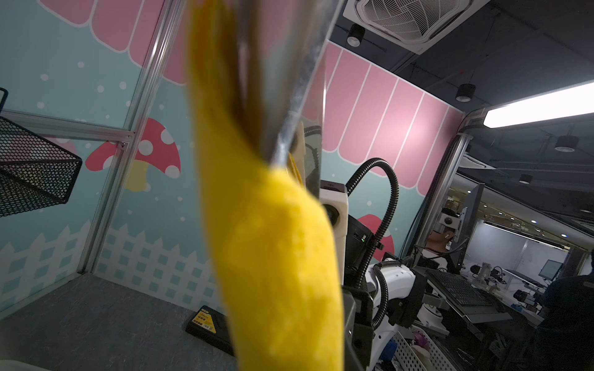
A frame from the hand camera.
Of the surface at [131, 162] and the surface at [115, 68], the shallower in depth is the surface at [115, 68].
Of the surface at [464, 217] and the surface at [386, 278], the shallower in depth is the surface at [386, 278].
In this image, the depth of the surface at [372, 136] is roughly 71.3 cm.
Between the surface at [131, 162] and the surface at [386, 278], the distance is 80.1 cm.
